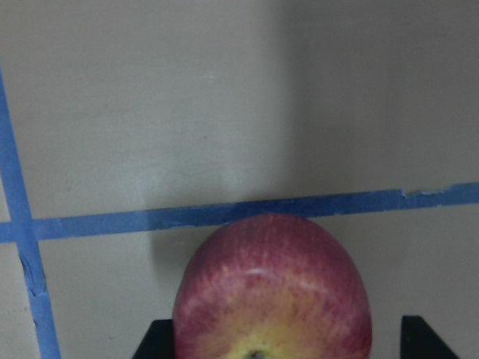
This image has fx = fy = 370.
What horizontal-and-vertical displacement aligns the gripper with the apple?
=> 0.3 inches to the left; 1.0 inches up.
